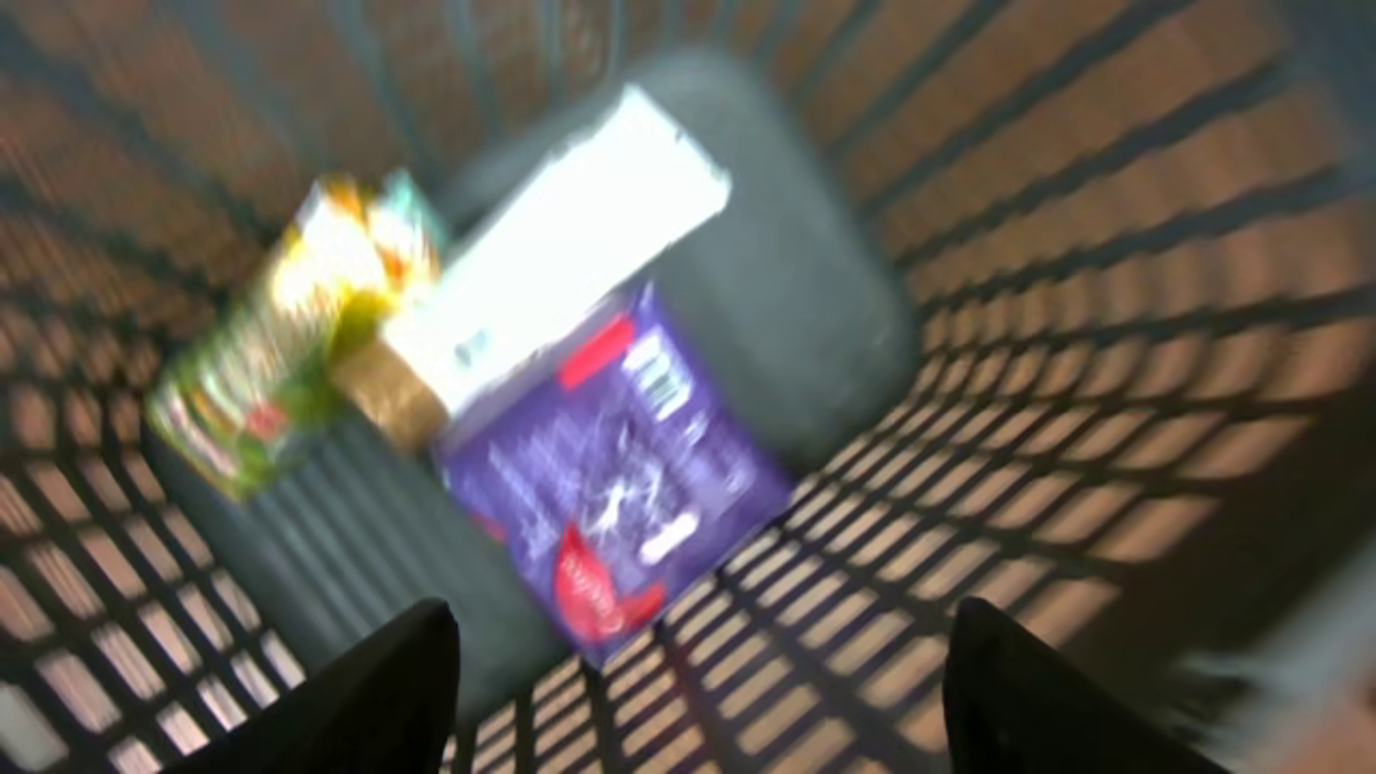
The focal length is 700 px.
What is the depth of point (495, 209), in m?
0.346
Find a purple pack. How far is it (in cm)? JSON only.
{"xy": [613, 476], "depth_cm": 32.4}
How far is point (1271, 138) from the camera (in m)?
0.194
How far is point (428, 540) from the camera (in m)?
0.353
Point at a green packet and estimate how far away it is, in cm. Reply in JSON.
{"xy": [254, 439], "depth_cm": 29.4}
